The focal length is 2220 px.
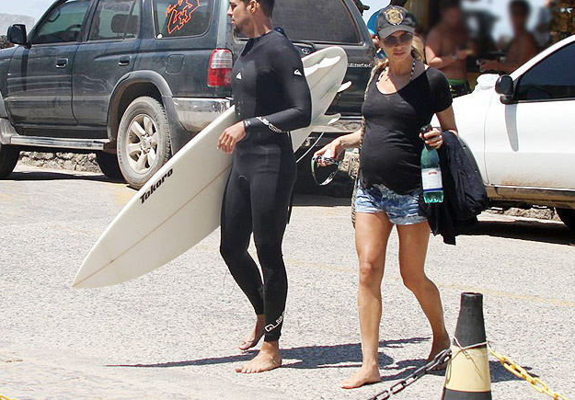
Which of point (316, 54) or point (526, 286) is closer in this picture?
point (316, 54)

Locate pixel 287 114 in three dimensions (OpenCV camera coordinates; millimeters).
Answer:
(0, -442, 11445)

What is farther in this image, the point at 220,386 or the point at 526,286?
the point at 526,286

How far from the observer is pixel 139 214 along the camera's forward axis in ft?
40.4

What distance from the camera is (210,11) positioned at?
23.9 m

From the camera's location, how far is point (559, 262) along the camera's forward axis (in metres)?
19.0

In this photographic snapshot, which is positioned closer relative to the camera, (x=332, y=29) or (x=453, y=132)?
(x=453, y=132)

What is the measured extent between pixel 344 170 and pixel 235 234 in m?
15.7

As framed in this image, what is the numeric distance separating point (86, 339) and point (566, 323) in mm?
3280

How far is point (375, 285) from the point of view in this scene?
11024 mm

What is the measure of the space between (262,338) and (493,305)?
2.68 m

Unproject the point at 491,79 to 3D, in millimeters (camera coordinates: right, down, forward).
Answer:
(2012, -1187, 21825)

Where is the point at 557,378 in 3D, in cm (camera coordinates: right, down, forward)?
(140, 93, 1154)

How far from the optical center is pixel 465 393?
8321 millimetres

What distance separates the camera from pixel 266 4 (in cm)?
1176

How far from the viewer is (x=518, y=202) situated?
2201 cm

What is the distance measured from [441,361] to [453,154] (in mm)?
2422

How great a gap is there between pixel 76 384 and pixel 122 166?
48.2ft

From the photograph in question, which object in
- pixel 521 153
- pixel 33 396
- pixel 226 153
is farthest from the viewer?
pixel 521 153

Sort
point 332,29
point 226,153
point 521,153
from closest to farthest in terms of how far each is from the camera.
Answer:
point 226,153, point 521,153, point 332,29

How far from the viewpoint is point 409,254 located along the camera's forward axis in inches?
446

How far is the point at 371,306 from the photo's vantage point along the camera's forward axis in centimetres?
1099

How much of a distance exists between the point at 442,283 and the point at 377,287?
555cm
